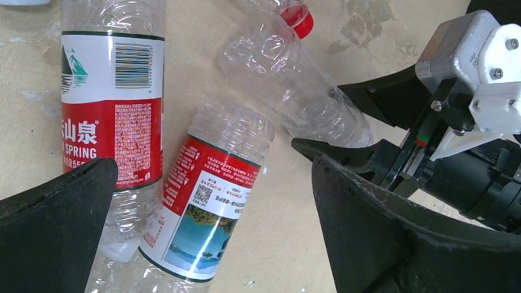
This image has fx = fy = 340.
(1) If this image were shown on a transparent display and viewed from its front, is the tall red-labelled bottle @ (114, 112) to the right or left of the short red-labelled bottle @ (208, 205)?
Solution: left
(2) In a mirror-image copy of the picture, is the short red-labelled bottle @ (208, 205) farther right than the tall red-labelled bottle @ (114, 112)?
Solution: no
